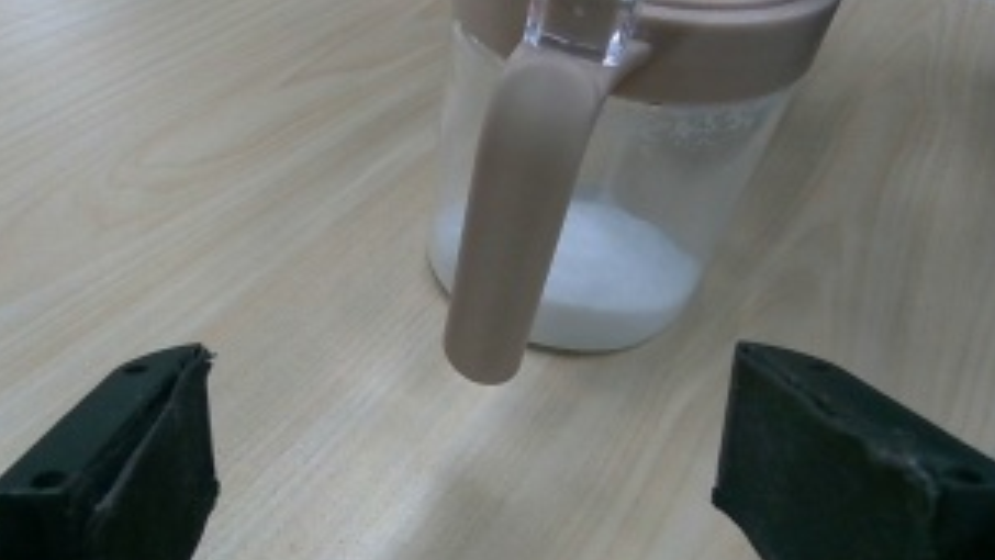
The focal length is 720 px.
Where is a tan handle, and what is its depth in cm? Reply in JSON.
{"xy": [555, 87], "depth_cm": 11.5}
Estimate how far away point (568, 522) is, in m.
0.160
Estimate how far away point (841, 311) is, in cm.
21.2
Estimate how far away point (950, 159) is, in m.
0.274
